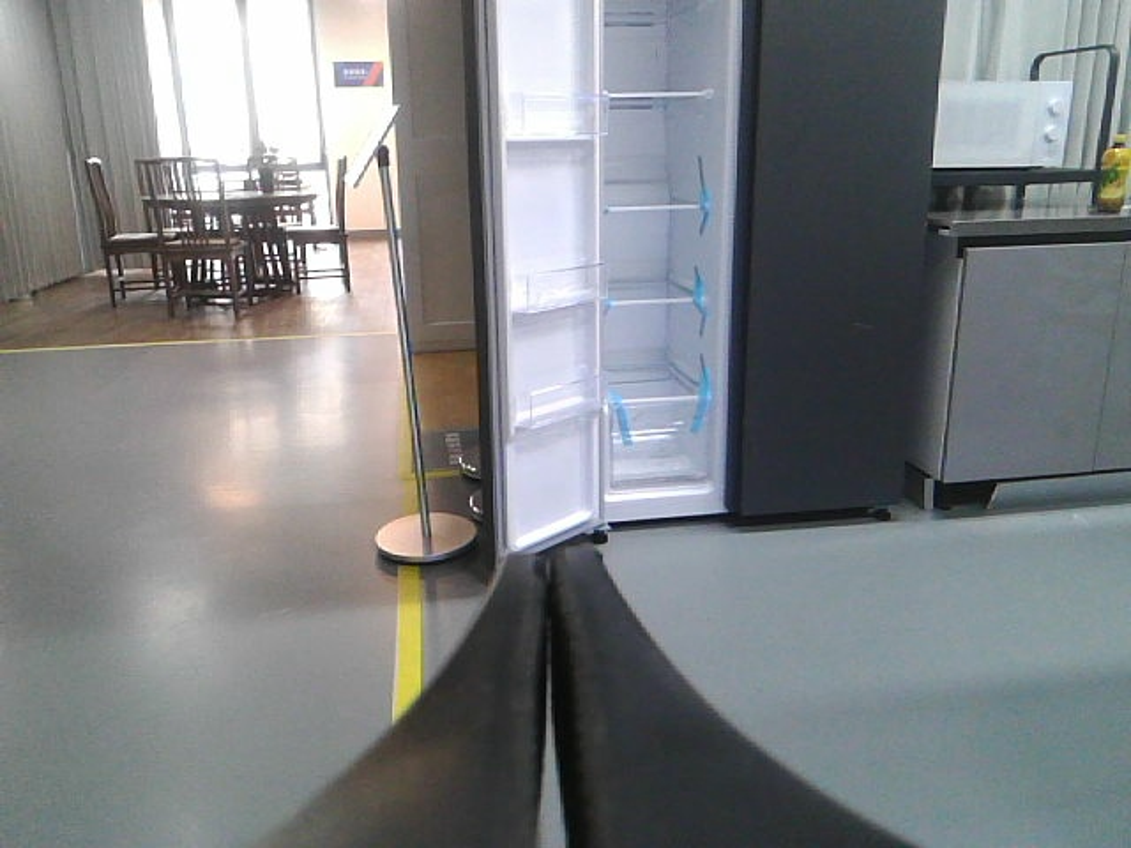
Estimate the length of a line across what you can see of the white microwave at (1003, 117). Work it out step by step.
True size ≈ 22.9 cm
Edges: (1003, 82), (1003, 166)
Apparent size = 166 − 82 = 84 px
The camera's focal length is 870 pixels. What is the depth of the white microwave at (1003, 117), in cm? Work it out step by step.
Depth = focal length × true size / apparent size = 870 × 22.9 / 84 = 237.2 cm
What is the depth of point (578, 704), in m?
0.082
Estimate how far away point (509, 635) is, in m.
0.092
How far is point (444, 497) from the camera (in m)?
2.636
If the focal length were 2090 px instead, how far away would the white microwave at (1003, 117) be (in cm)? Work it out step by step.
Depth = focal length × true size / apparent size = 2090 × 22.9 / 84 = 569.8 cm
